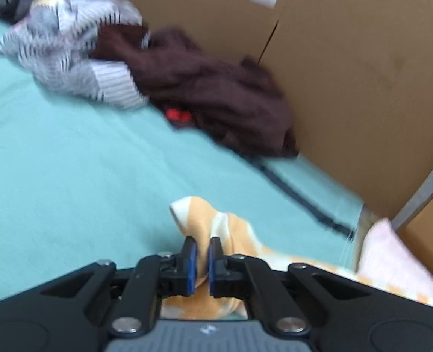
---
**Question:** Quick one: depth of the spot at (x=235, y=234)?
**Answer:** 163 millimeters.

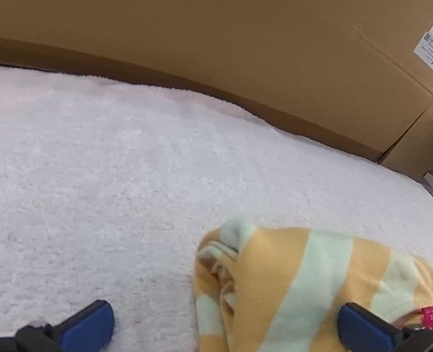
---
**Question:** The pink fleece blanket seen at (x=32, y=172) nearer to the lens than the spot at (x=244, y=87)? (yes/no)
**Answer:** Yes.

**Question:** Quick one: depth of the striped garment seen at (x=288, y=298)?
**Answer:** 130 millimeters.

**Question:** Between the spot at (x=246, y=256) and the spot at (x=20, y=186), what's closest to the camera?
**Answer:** The spot at (x=246, y=256).

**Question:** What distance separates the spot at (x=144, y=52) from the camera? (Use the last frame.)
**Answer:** 349 millimeters.

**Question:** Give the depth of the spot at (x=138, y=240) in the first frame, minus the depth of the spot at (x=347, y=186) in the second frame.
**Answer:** -216 millimeters.

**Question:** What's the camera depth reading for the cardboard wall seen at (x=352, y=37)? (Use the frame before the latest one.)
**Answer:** 356 millimeters.

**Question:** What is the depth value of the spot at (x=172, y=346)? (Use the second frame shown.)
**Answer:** 145 millimeters.

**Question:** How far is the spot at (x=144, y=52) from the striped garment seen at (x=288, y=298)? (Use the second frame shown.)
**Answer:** 302 millimeters.

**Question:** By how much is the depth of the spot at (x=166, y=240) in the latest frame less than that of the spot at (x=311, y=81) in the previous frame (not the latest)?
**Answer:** 215 millimeters.

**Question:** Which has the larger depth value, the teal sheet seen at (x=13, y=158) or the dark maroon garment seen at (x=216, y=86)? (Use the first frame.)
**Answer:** The dark maroon garment.

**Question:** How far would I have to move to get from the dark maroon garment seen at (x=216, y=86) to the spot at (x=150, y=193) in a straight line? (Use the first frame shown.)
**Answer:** 195 millimeters.

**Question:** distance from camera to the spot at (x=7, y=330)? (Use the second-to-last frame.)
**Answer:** 45 millimeters.

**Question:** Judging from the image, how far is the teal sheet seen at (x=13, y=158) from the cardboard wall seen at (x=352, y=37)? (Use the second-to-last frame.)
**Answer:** 452 millimeters.

